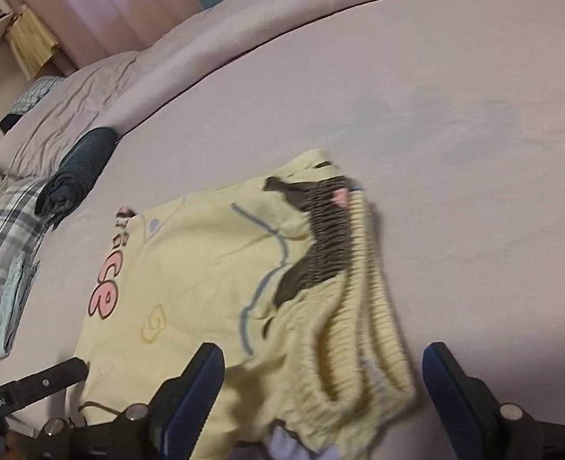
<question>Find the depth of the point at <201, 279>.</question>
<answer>17.1 cm.</answer>
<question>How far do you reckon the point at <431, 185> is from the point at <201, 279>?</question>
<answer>13.1 cm.</answer>
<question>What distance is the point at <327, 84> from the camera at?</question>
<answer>28.1 cm.</answer>
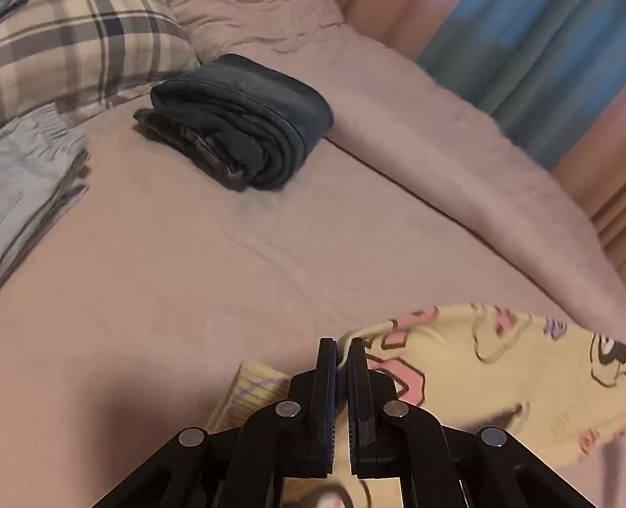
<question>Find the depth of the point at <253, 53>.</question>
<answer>46.4 cm.</answer>
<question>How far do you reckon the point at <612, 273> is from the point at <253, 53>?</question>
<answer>124.9 cm.</answer>
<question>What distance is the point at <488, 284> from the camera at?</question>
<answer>45.0 cm.</answer>
